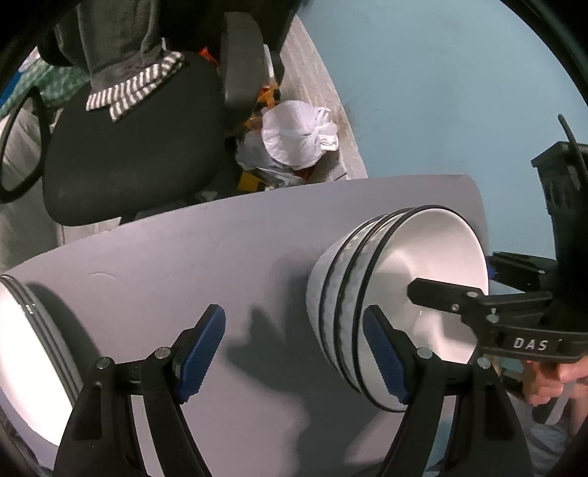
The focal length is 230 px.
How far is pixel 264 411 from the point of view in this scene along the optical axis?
0.16 meters

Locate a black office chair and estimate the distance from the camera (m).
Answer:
(128,146), 0.310 m

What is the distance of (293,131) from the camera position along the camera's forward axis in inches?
20.04

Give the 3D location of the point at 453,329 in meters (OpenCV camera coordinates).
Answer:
(0.108, 0.056, 0.117)

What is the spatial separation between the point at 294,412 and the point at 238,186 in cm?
68.6

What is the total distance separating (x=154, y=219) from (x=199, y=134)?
0.28 metres

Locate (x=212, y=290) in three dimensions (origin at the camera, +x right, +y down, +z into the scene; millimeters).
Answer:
(-56, 30, 150)

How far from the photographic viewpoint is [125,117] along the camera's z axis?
0.30m

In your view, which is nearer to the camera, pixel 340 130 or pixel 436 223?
pixel 436 223

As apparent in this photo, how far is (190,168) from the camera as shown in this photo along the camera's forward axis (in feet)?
1.15

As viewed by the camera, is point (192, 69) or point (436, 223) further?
point (192, 69)

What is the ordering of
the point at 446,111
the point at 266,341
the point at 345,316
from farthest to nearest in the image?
1. the point at 446,111
2. the point at 266,341
3. the point at 345,316

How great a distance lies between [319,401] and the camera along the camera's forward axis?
6.70 inches

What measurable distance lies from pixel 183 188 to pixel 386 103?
423mm

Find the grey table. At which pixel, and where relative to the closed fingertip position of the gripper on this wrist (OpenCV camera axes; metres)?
(220,257), offset (-0.050, -0.028, 0.021)

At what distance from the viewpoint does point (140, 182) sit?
1.056 feet

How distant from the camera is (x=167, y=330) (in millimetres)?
139

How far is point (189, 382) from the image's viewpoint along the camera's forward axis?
0.07 m

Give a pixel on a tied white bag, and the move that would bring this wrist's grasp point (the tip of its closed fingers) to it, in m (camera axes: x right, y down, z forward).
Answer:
(297, 139), offset (0.013, -0.302, 0.387)
